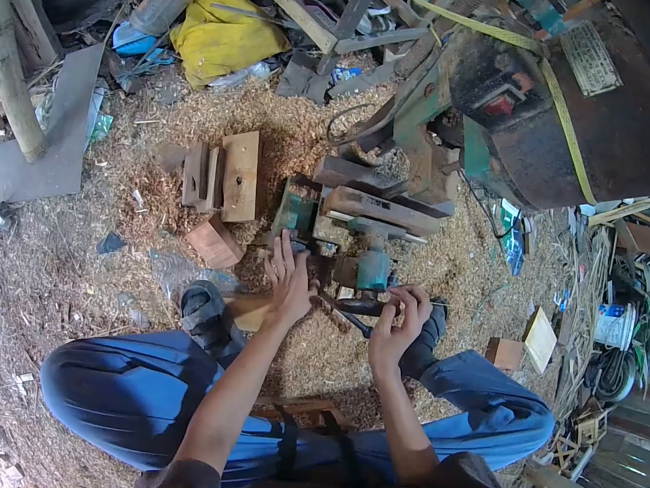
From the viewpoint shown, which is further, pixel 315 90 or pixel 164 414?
pixel 315 90

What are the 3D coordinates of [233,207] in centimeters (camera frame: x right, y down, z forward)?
(-19.0, -7.8, 58.3)

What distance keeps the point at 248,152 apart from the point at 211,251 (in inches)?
9.16

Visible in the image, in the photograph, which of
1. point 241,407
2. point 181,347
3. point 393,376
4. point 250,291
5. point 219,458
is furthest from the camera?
point 250,291

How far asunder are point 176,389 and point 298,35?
0.914 meters

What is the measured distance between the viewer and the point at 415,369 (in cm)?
67.1

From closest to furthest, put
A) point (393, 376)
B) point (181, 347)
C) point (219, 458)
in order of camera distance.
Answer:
point (219, 458) → point (393, 376) → point (181, 347)

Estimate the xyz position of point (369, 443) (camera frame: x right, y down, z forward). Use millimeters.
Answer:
(88, 344, 413)

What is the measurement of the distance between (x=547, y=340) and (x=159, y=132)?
168.3 centimetres

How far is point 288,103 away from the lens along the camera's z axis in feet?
2.209

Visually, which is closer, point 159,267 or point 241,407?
point 241,407

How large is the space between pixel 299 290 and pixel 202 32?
72.7 cm

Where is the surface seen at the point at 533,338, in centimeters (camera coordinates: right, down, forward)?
(88.9, 36.8, 93.0)

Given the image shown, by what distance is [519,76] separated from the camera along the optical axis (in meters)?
0.108

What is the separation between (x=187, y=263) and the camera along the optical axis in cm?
62.6

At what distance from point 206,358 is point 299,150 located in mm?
503

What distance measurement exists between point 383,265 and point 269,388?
459 millimetres

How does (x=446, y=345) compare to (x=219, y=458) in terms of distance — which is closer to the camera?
(x=219, y=458)

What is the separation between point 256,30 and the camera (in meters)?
0.599

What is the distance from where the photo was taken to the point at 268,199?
620 mm

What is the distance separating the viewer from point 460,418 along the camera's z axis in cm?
45.1

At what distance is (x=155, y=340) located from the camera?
0.438 metres

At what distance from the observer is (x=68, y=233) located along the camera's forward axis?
21.56 inches
